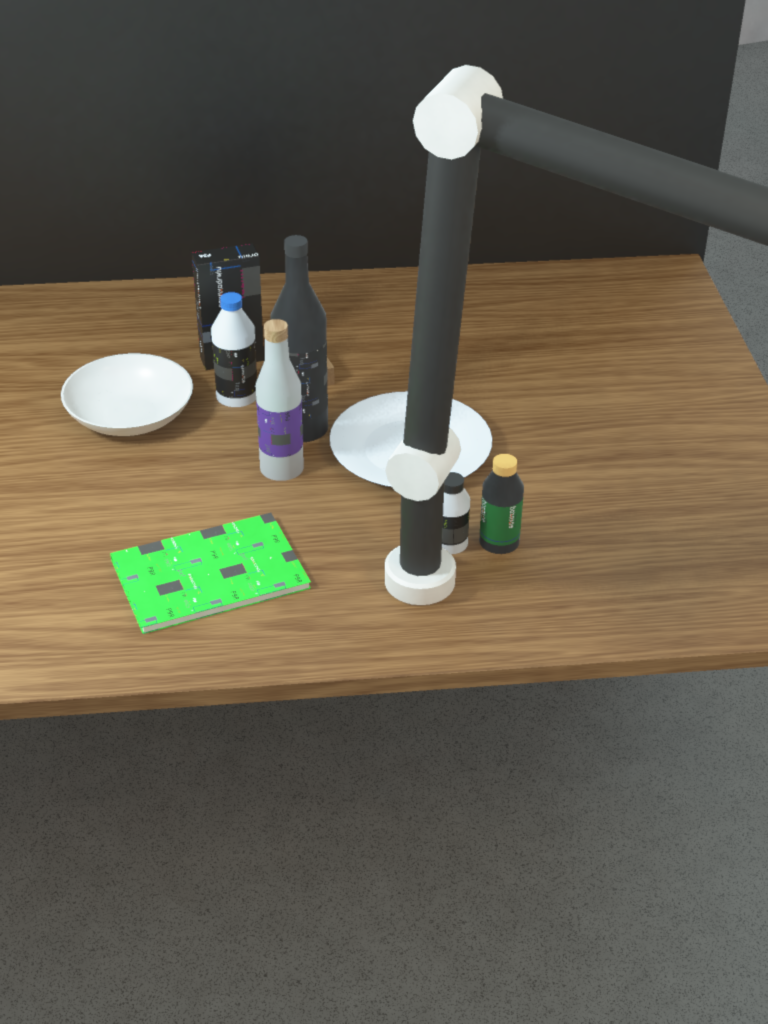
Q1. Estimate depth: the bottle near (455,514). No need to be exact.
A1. 1.9 meters.

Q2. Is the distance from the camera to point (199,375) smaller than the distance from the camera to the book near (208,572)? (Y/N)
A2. N.

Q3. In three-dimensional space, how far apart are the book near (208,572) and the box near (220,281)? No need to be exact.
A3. 0.5 meters.

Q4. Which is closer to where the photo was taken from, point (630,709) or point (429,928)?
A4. Point (429,928).

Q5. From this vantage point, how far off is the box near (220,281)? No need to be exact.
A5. 2.2 meters.

